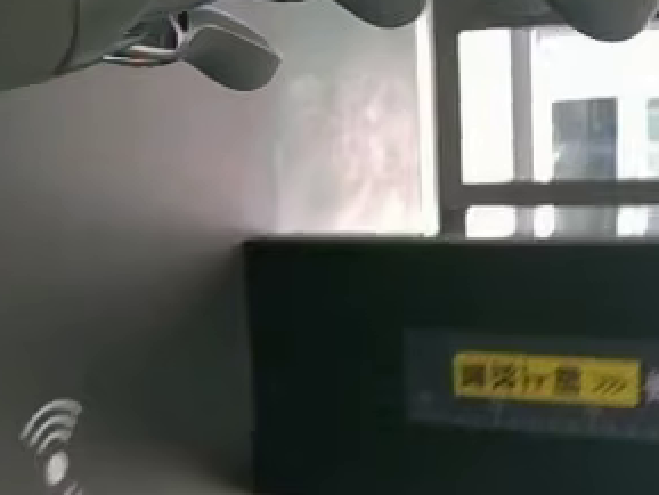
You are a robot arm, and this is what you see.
Check whether the distance from the camera to pixel <594, 382> is below 800 millimeters. (yes/no)
Answer: yes
At what distance from the camera does pixel <564, 327> appear in mm? Number only.
Answer: 423
From the camera, how far is pixel <648, 331> in mm? Number only.
Answer: 409
How far is pixel <621, 487> from where the picture was taken in mm? Number only.
Answer: 416
Straight-line distance, pixel <564, 327> to pixel <621, 487> in mm? Number only.
Answer: 73
How far are pixel <594, 382> and pixel <648, 331> from each other in mm? Number only.
Answer: 32
